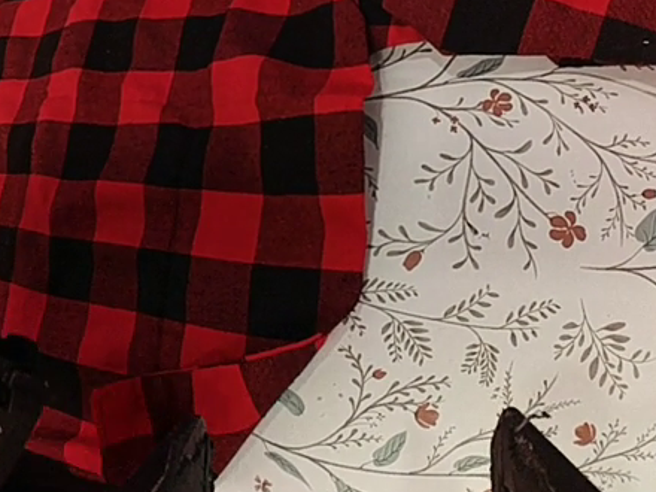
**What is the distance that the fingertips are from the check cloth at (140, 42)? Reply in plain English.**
Straight-line range from the fingertips to the check cloth at (140, 42): 31.2 cm.

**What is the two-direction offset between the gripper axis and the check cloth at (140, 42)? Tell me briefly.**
Shift 14.2 cm to the left and 3.3 cm up.

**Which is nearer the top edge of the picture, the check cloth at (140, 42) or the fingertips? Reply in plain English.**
The check cloth at (140, 42) is nearer the top of the picture than the fingertips.

